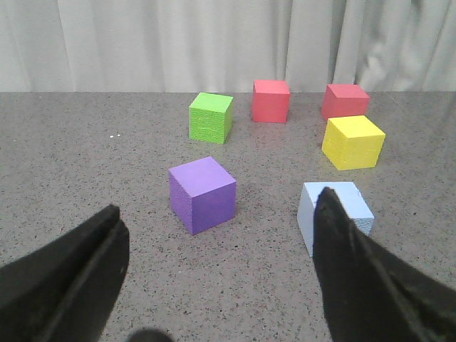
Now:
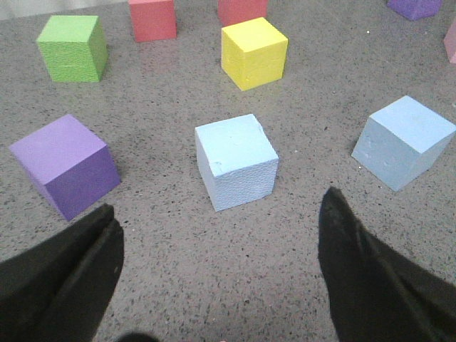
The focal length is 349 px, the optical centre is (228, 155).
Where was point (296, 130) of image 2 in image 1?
[386, 210]
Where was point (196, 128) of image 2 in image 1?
[304, 183]
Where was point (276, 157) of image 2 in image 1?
[372, 216]
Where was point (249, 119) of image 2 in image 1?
[349, 185]
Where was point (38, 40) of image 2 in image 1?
[190, 106]
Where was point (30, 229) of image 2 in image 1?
[165, 234]
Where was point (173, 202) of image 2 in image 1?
[274, 241]
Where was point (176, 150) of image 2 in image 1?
[279, 203]
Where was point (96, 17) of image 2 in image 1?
[232, 97]
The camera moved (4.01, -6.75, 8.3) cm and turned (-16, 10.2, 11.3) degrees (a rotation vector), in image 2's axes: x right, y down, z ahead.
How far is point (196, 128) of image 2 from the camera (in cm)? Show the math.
Match in image 1: (304, 183)
Lens distortion: small
With the camera's turn undone = (304, 183) rotated by (16, -10.2, -11.3) degrees = (236, 76)
Disparity in y = 76 - 128 = -52 px
Pixels from centre = 76 - 155 = -79 px
Depth = (focal length * move down - pixels from centre * move ahead) / disparity = (349 * (-6.75) - (-79) * 8.3) / (-52) = (-2355.75 - (-655.7)) / (-52) = -1700.05 / (-52) = 32.7 cm
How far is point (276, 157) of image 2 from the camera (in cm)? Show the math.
Match in image 1: (372, 216)
Lens distortion: small
With the camera's turn undone = (372, 216) rotated by (16, -10.2, -11.3) degrees = (303, 96)
Disparity in y = 96 - 157 = -61 px
Pixels from centre = 96 - 155 = -59 px
Depth = (focal length * move down - pixels from centre * move ahead) / disparity = (349 * (-6.75) - (-59) * 8.3) / (-61) = (-2355.75 - (-489.7)) / (-61) = -1866.05 / (-61) = 30.6 cm
